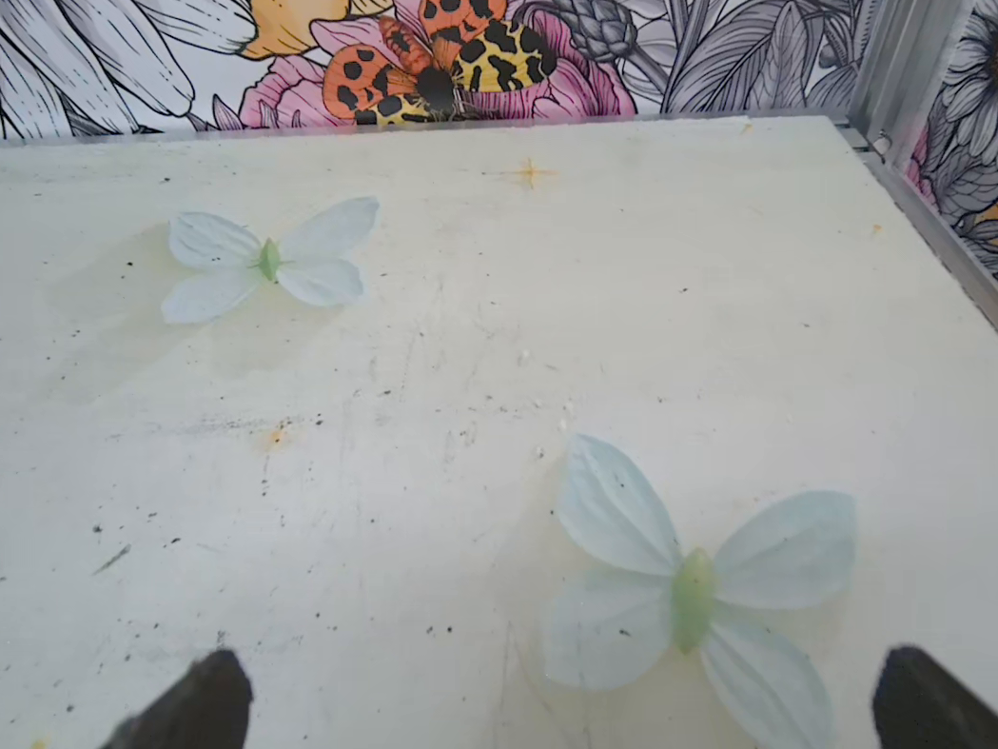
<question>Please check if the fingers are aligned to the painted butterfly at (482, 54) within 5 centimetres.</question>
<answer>No</answer>
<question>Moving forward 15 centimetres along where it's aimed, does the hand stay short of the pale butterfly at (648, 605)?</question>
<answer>No</answer>
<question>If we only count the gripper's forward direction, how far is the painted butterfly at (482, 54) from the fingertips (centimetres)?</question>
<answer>38.5 centimetres</answer>
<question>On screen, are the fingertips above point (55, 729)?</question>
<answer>Yes</answer>
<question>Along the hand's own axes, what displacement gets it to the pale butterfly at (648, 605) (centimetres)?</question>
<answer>Right 2.9 centimetres; down 8.1 centimetres; forward 8.1 centimetres</answer>
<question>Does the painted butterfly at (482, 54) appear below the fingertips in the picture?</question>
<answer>No</answer>
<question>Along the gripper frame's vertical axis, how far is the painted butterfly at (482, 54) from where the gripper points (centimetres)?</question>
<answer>Up 4.2 centimetres</answer>
